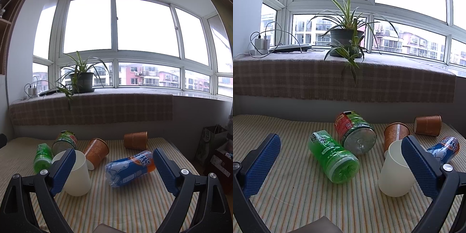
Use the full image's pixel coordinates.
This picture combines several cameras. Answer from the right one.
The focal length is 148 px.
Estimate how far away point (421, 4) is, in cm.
108.4
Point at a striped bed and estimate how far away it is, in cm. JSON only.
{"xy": [295, 194], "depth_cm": 21.4}
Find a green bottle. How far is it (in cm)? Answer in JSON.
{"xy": [334, 155], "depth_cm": 24.6}
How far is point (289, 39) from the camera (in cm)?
111.3
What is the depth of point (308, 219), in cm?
16.8
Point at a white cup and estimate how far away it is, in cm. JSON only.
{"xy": [394, 172], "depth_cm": 19.7}
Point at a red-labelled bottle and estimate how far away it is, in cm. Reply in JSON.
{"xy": [354, 132], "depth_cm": 30.4}
